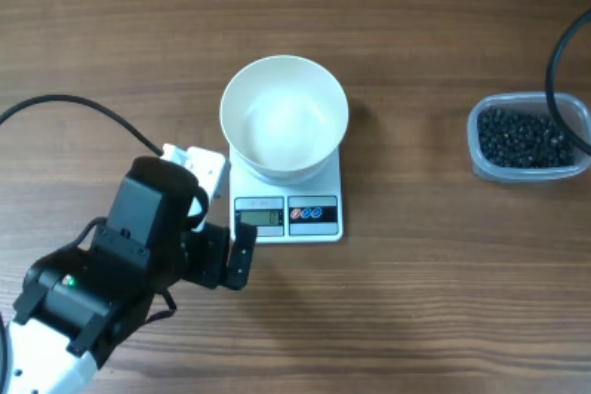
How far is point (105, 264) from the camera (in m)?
0.545
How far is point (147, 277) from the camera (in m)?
0.559
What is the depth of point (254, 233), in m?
0.662
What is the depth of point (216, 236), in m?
0.646
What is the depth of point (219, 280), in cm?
66.1
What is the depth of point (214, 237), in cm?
64.7
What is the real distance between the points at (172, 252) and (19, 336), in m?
0.164
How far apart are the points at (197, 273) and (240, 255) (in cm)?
4.5
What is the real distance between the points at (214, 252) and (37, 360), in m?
0.222
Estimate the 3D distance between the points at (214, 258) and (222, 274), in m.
0.022
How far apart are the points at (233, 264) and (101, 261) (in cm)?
16.0
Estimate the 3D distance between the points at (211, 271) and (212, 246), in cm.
2.6
